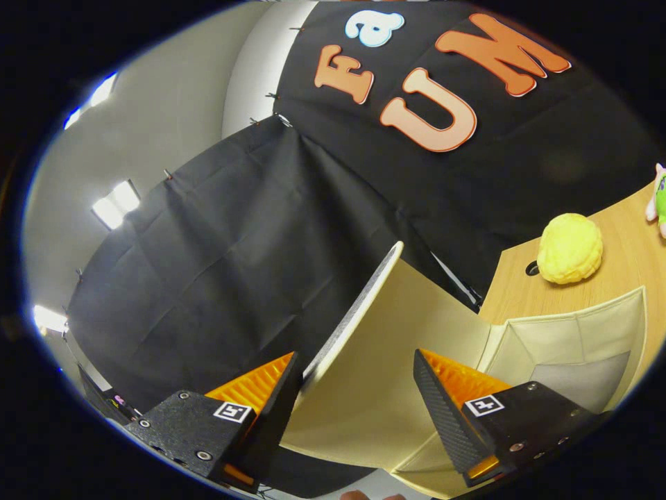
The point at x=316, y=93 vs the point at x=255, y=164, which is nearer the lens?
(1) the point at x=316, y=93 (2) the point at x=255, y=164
(1)
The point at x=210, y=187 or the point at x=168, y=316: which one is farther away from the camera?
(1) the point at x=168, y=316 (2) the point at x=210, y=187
(2)
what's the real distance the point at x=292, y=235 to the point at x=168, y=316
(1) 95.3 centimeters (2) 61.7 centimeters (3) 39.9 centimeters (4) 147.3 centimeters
(2)
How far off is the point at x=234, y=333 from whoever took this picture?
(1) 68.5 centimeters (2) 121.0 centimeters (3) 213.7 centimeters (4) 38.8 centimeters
(1)
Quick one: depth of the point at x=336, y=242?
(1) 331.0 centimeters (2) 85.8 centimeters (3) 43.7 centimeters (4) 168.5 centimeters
(2)
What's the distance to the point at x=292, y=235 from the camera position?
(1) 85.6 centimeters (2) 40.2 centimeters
(1)
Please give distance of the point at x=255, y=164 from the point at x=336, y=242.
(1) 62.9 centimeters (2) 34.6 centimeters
(1)
